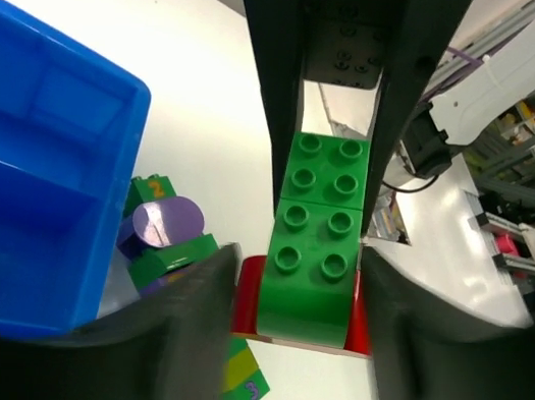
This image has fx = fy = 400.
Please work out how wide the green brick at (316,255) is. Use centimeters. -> 3.0 centimeters
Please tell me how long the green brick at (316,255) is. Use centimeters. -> 5.0 centimeters
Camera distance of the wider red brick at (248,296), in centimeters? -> 15.5 centimeters
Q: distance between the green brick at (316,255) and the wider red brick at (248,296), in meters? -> 0.036 meters
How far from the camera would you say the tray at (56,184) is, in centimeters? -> 22.9 centimeters
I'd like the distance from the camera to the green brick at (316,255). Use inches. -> 5.5 inches
